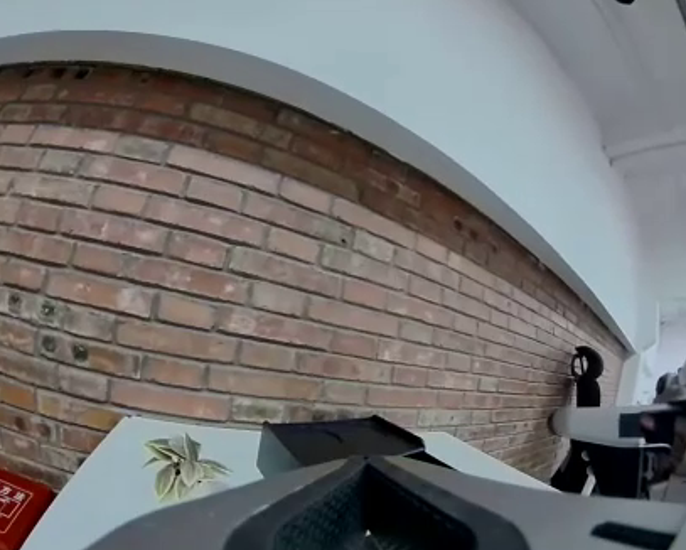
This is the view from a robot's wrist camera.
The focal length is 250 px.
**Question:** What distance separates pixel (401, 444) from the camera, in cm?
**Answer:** 36.1 cm

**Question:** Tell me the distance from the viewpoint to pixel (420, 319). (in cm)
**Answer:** 64.2 cm

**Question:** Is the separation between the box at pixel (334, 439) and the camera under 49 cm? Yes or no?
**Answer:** yes

